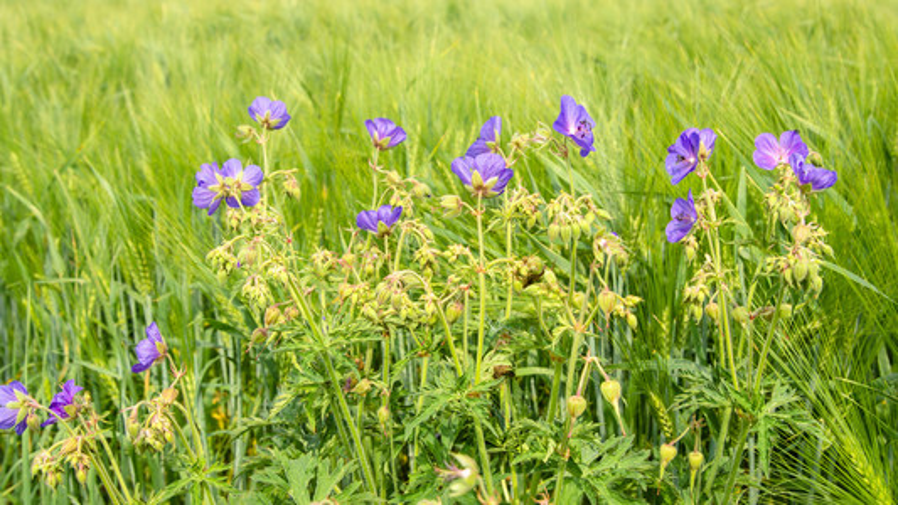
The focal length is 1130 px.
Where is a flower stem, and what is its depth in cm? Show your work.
Pixel: (481, 347)
Edges: (477, 199), (491, 495)
Apparent span = √((491 - 477)² + (495 - 199)²) = 296 px
True span ≈ 15.9 cm
Distance from the camera = focal length · true span / apparent span = 1130 · 15.9 / 296 = 60.7 cm
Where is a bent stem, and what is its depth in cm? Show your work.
Pixel: (336, 389)
Edges: (293, 280), (376, 492)
Apparent span = √((376 - 293)² + (492 - 280)²) = 228 px
True span ≈ 12.6 cm
Distance from the camera = focal length · true span / apparent span = 1130 · 12.6 / 228 = 62.4 cm
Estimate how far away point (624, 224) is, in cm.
76.1
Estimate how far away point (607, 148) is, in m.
0.794
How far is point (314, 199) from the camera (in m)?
0.839
